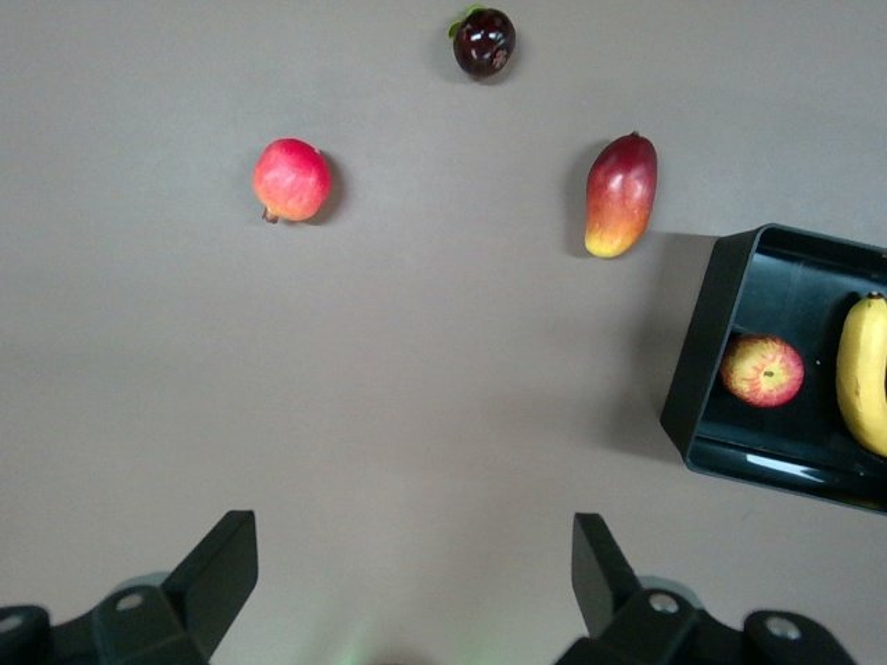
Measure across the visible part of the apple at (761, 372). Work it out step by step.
Actual span ≈ 7.3 cm
Opposite edges: (761, 334), (761, 406)
Span in pixels = 406 - 334 = 72 px
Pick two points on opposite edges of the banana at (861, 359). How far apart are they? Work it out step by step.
Actual span ≈ 15.5 cm
Opposite edges: (861, 299), (861, 444)
Span in pixels = 444 - 299 = 145 px
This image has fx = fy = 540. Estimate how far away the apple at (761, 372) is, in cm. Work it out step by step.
Depth = focal length × actual span / span in pixels = 540 × 7.3 / 72 = 54.8 cm
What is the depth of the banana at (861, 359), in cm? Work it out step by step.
Depth = focal length × actual span / span in pixels = 540 × 15.5 / 145 = 57.7 cm
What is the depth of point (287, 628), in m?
0.69
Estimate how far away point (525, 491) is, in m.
0.64
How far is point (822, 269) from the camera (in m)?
0.58
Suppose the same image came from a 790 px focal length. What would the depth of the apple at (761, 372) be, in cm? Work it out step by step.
Depth = focal length × actual span / span in pixels = 790 × 7.3 / 72 = 80.1 cm
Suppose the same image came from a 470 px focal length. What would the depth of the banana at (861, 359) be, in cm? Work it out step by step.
Depth = focal length × actual span / span in pixels = 470 × 15.5 / 145 = 50.2 cm
